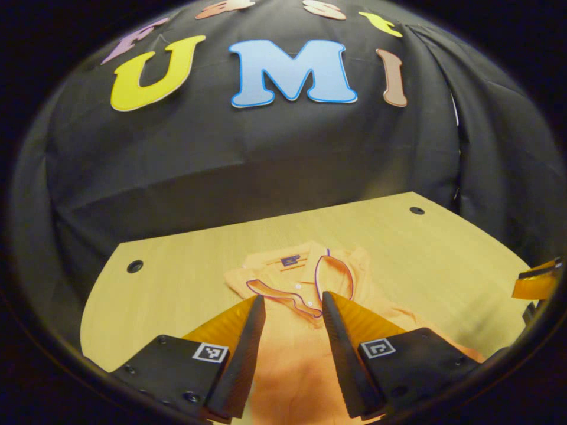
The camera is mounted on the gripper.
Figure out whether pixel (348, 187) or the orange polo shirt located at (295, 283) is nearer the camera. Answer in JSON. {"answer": "orange polo shirt located at (295, 283)"}
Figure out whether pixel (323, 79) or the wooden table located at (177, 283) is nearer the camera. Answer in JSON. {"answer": "wooden table located at (177, 283)"}
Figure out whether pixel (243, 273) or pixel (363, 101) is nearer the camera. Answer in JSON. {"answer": "pixel (243, 273)"}
